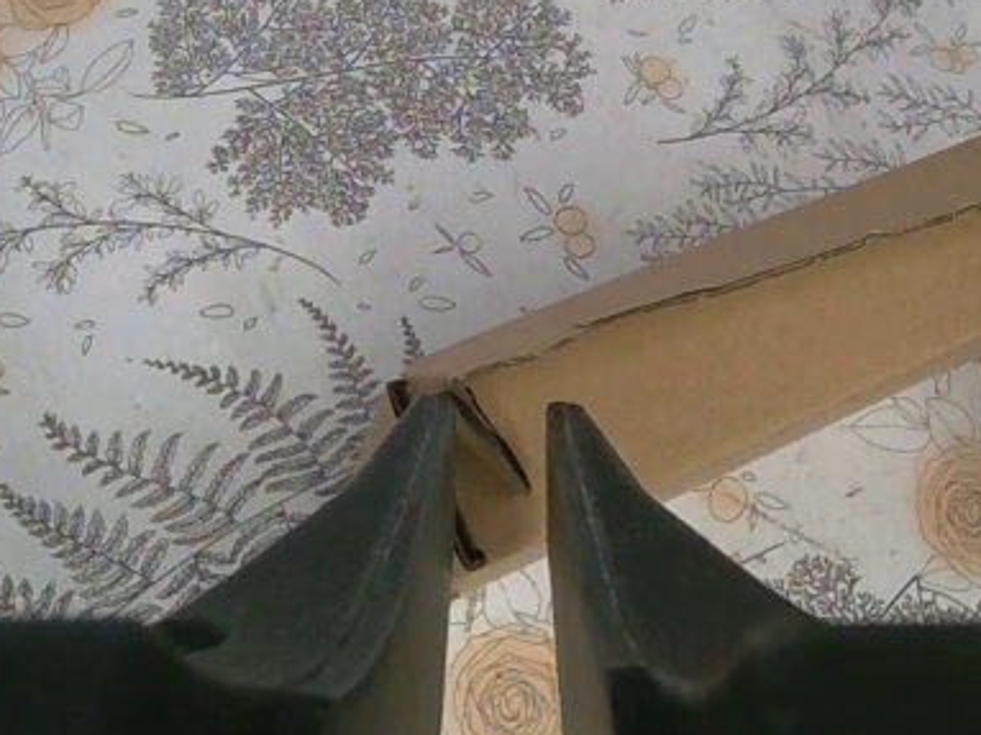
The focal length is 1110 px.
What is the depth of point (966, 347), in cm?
18.9
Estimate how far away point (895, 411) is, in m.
0.329
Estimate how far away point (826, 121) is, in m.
0.358
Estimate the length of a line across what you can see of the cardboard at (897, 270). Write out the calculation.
True size ≈ 3.5 cm
Opposite edges: (860, 186), (941, 368)
Size in the image = √((941 − 860)² + (368 − 186)²) = 199 px
